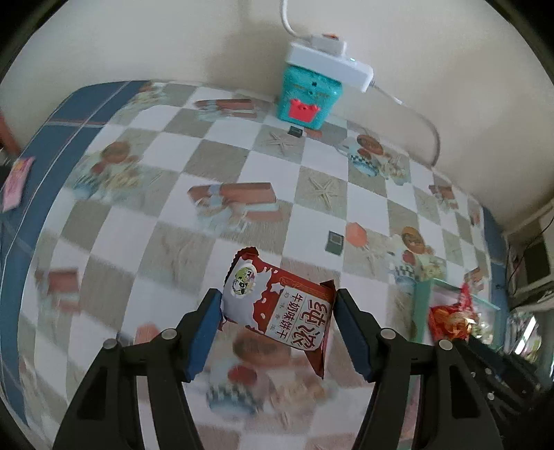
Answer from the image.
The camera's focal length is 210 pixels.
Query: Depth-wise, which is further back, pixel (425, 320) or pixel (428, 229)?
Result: I think pixel (428, 229).
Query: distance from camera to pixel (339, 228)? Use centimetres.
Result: 23.4 cm from the camera.
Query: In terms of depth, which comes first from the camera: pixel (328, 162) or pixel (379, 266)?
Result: Pixel (379, 266) is in front.
